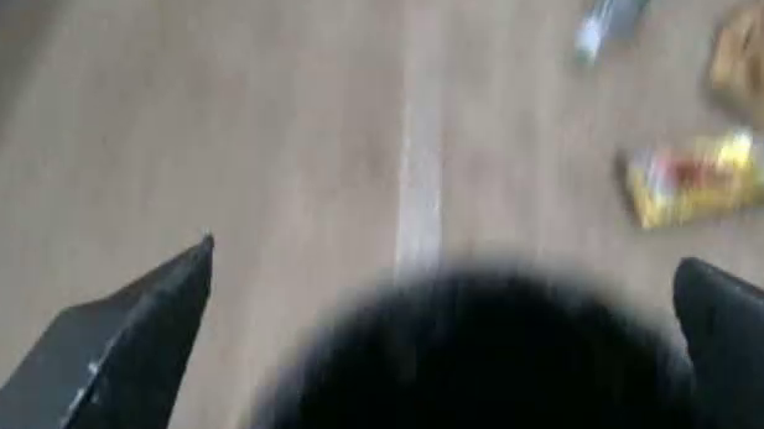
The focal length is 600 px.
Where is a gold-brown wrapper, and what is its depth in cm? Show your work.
Pixel: (707, 176)
Opposite edges: (706, 137), (724, 213)
Apparent size = √((724 − 706)² + (213 − 137)²) = 78 px
Physical size ≈ 8.8 cm
Depth = focal length × physical size / apparent size = 600 × 8.8 / 78 = 67.7 cm
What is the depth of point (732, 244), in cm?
66.5
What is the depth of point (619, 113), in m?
0.749
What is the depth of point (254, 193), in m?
0.664
